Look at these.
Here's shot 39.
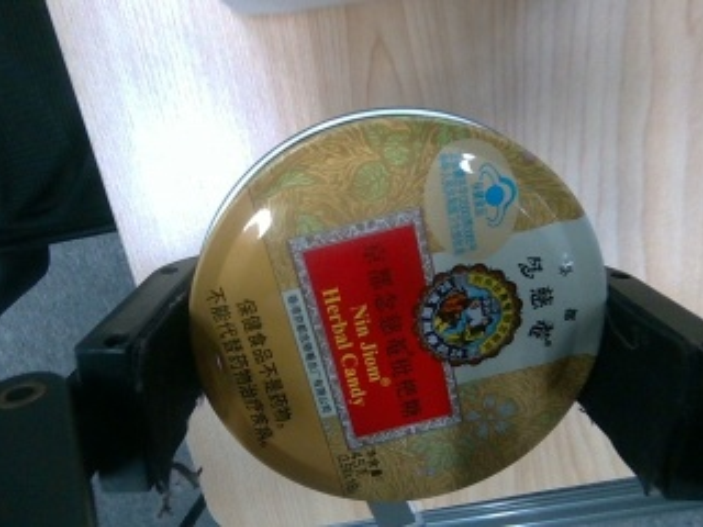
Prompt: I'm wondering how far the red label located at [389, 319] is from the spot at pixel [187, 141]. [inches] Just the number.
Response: 6.3

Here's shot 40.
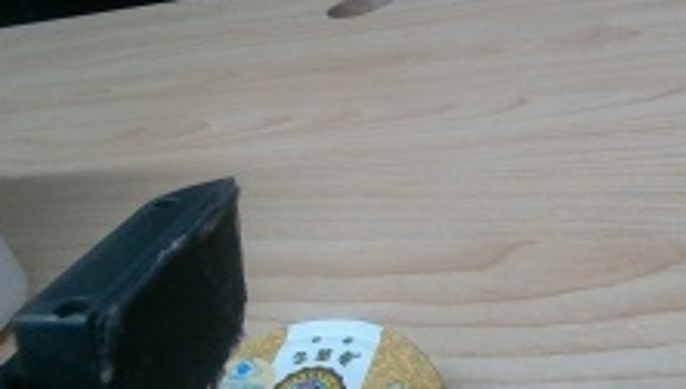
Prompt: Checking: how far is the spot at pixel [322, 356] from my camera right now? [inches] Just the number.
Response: 6.2

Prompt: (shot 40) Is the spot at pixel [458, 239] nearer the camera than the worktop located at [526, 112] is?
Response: yep

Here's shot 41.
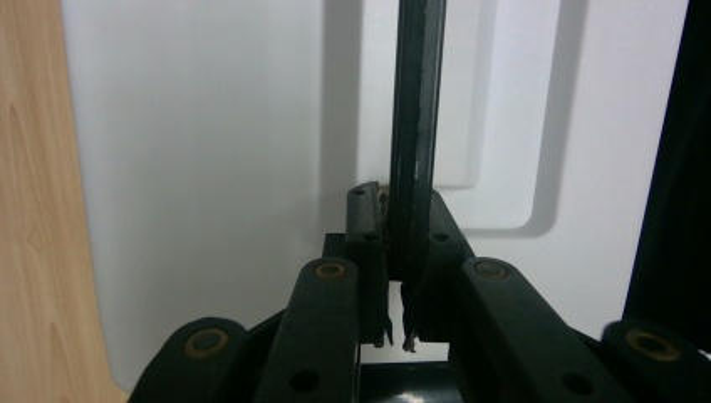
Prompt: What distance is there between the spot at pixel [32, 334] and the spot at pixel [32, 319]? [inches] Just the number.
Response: 0.6

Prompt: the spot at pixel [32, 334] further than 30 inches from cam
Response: nope

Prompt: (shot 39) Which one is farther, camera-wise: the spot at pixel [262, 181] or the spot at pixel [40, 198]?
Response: spot at pixel [40, 198]

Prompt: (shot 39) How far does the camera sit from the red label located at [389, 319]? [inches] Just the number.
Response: 3.0

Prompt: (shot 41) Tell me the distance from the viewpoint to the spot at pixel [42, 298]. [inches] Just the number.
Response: 11.9

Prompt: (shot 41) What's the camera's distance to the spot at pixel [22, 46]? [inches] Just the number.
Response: 10.2

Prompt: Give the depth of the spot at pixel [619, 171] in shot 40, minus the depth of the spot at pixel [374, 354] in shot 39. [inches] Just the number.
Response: 5.7

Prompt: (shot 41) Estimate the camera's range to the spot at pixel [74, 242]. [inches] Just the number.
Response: 11.5

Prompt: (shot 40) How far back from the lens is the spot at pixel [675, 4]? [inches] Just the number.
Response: 12.9

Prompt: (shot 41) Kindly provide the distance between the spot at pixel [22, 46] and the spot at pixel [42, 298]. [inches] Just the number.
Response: 7.8

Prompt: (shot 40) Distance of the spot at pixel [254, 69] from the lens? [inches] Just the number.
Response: 16.4

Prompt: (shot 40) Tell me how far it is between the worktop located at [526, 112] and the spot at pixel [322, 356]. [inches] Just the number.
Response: 6.3

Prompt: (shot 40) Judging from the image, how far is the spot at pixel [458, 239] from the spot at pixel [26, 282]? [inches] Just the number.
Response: 6.2

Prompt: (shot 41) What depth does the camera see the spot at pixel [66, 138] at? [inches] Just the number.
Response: 10.8

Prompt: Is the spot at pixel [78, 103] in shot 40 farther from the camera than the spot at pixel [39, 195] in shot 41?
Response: yep

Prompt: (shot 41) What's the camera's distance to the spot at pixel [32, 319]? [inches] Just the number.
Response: 12.1

